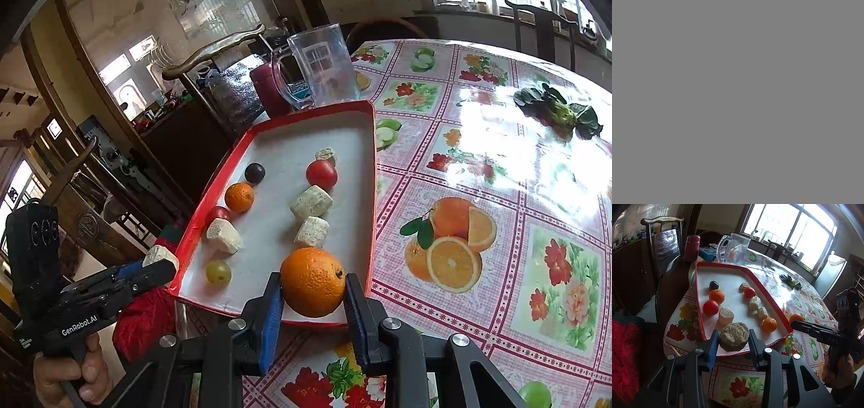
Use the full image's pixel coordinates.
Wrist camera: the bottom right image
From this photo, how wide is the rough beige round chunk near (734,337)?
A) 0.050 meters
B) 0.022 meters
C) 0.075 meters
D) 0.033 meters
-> D
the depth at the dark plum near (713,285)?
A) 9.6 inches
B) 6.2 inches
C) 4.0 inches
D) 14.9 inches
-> A
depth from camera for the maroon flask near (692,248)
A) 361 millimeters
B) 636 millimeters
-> A
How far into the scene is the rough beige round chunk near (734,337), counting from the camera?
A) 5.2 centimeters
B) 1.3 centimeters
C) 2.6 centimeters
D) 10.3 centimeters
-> D
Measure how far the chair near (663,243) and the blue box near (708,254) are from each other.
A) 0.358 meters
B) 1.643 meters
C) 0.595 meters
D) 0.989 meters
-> A
